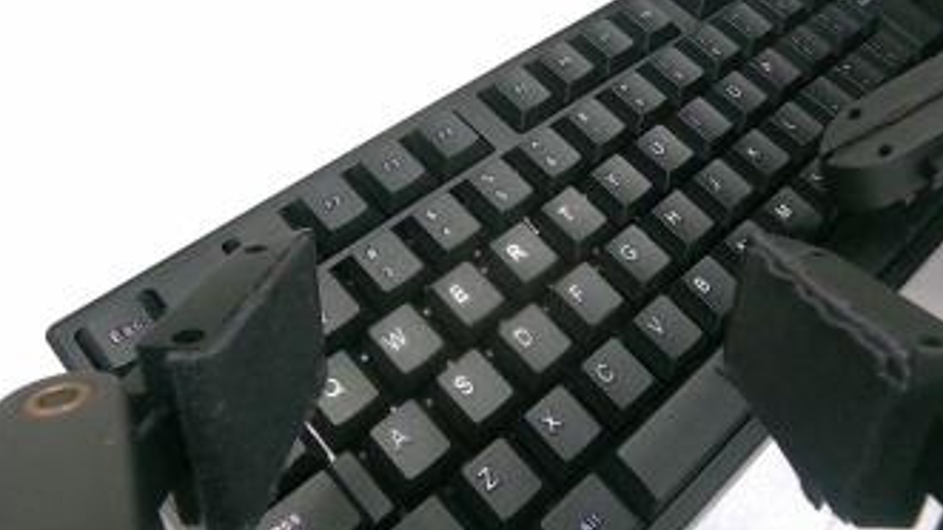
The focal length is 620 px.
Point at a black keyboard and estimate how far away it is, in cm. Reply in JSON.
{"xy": [531, 431], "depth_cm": 13.9}
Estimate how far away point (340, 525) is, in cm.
12.5
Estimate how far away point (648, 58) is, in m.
0.195
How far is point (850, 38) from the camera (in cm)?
20.9
